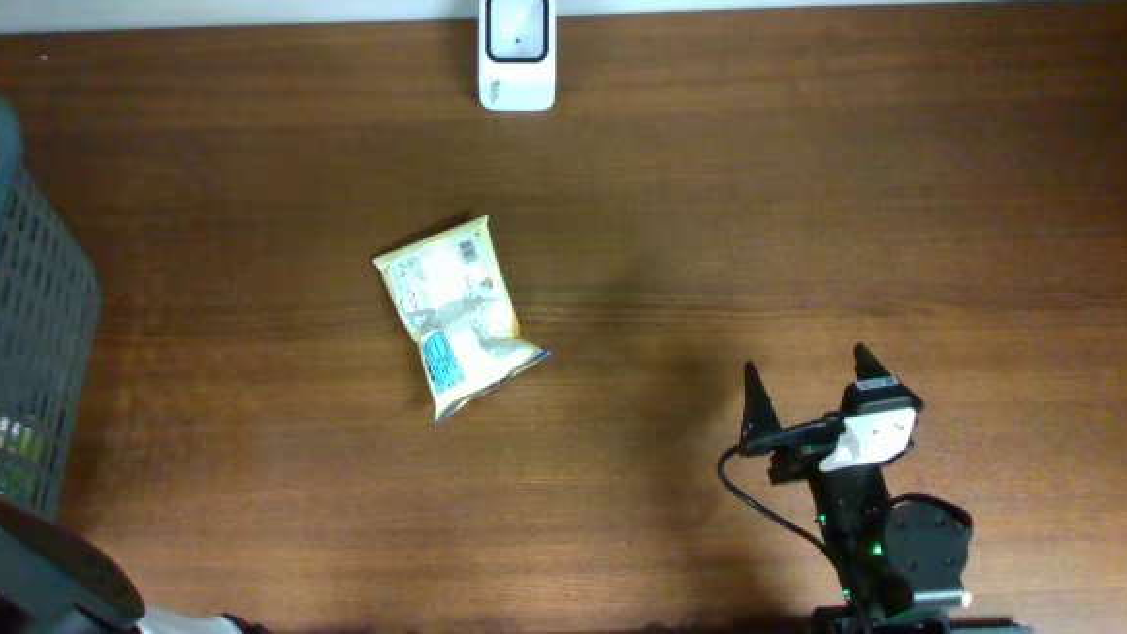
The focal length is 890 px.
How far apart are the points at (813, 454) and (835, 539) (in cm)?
6.7
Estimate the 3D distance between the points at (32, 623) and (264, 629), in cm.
28.2
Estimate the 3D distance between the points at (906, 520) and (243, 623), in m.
0.502
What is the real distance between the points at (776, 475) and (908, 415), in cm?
11.9
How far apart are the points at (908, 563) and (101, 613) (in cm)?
49.4
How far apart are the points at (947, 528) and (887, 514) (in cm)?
4.0
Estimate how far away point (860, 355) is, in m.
0.764
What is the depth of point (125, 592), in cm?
48.5
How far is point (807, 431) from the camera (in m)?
0.703
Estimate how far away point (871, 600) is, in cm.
65.6
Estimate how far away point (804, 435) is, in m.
0.702
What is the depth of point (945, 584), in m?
0.585
